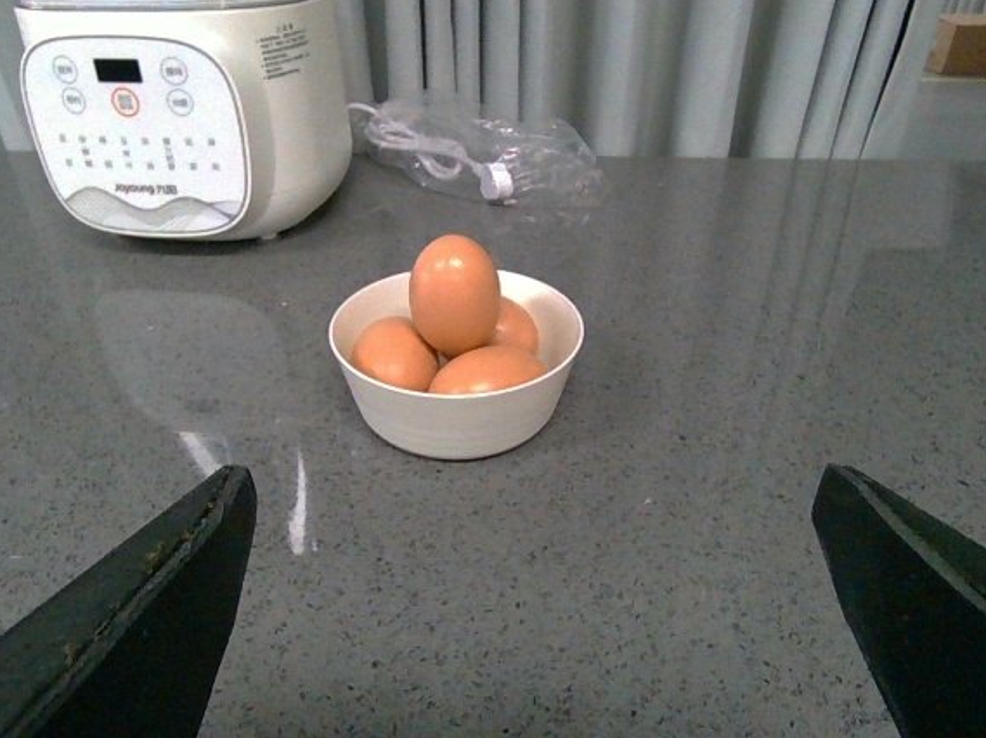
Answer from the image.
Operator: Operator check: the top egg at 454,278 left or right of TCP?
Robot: Left
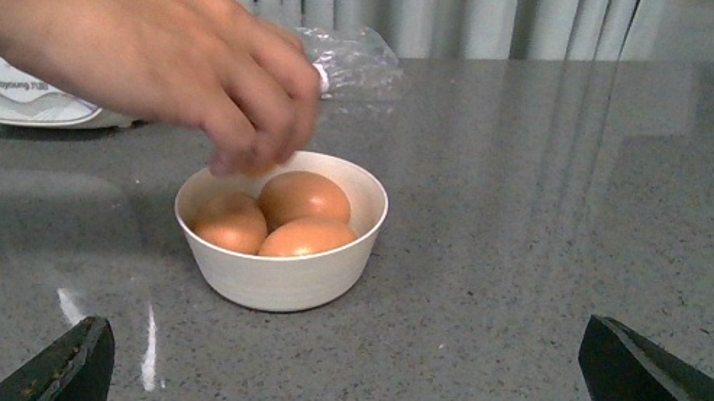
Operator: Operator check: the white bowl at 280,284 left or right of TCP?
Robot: Left
